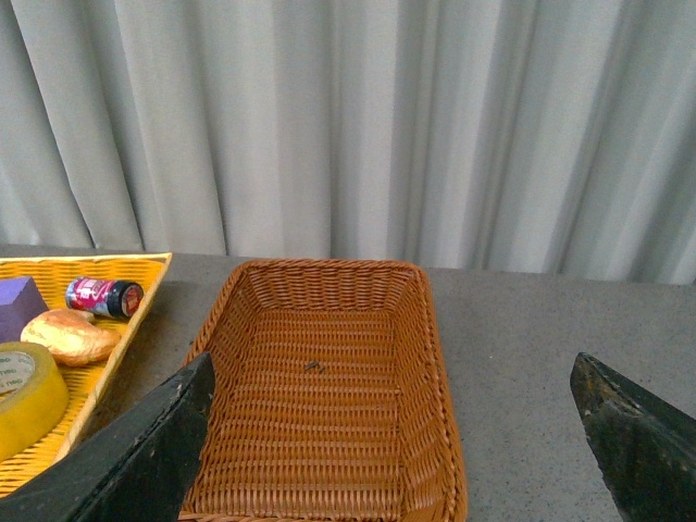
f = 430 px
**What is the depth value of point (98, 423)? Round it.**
42 cm

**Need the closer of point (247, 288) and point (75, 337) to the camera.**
point (75, 337)

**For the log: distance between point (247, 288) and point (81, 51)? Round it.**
38 cm

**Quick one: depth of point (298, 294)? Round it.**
57 cm

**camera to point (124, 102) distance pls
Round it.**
61 cm

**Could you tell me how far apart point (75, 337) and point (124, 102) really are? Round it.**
34 cm

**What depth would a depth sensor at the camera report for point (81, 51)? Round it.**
56 cm

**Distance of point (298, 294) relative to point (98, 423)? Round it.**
26 cm

